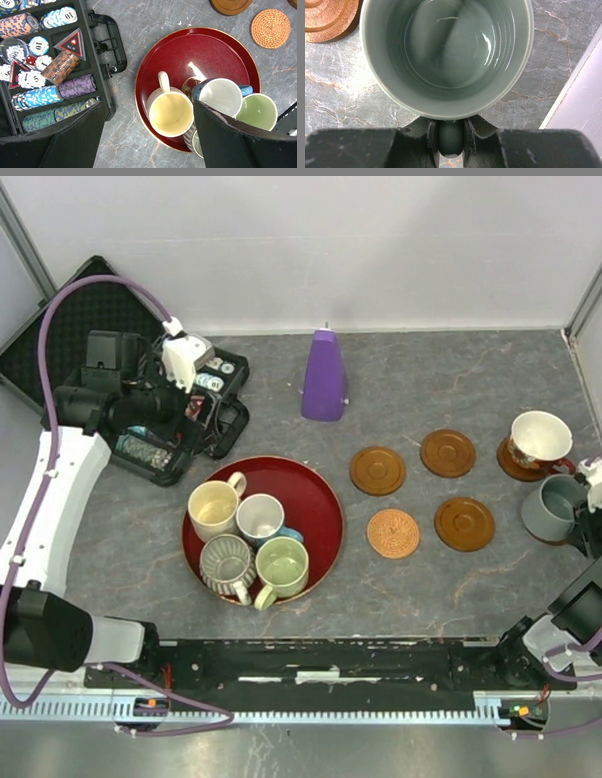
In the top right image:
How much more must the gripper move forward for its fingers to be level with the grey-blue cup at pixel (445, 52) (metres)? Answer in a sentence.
The along-axis distance from the fingertips to the grey-blue cup at pixel (445, 52) works out to 0.039 metres.
